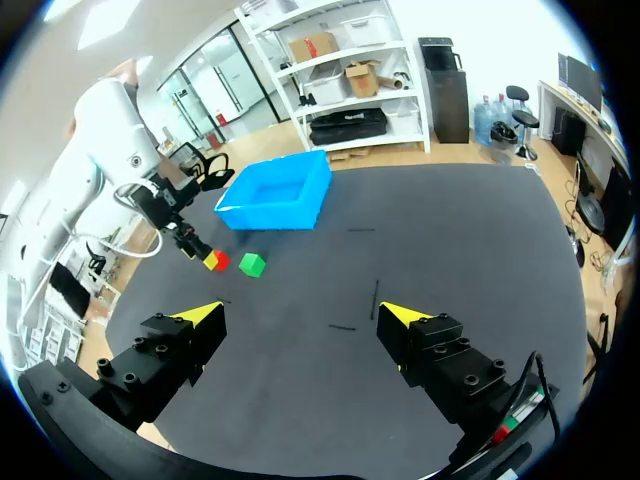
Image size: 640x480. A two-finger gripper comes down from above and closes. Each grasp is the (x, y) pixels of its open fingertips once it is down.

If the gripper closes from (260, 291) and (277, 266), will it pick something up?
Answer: No

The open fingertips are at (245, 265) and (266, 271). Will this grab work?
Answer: Yes

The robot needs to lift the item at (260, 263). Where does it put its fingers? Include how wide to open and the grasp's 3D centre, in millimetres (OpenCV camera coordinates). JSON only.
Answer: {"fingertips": [[248, 286], [261, 251]], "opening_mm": 74, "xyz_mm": [-97, 63, 372]}

